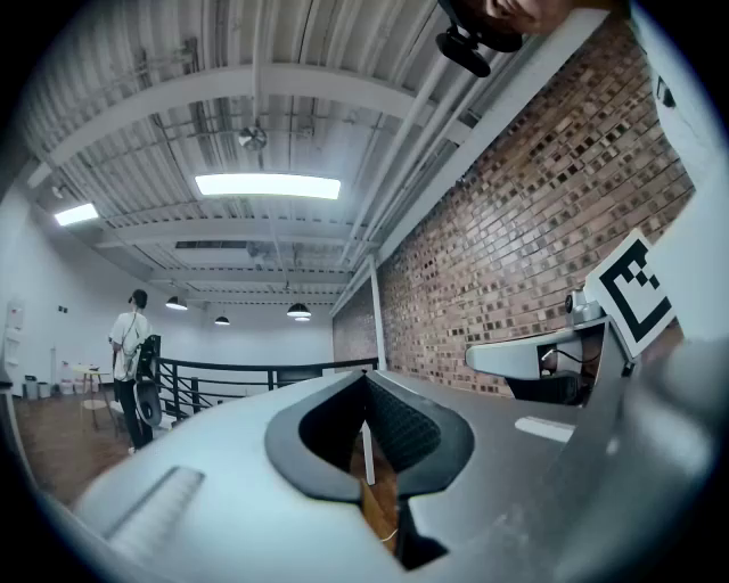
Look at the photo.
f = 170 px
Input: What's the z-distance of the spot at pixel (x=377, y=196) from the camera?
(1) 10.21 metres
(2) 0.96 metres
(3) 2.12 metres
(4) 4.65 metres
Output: (3)
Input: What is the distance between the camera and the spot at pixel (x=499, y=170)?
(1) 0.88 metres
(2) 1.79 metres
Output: (1)
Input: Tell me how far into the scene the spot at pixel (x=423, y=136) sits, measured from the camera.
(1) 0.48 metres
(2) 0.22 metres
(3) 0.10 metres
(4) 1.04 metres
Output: (4)
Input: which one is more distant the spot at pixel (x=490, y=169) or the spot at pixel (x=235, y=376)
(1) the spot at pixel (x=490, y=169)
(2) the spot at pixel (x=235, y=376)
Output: (2)
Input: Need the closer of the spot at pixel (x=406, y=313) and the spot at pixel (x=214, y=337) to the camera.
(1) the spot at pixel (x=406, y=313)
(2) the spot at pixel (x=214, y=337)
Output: (1)
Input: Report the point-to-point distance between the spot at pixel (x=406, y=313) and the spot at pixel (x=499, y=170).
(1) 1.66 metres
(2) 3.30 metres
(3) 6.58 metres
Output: (1)
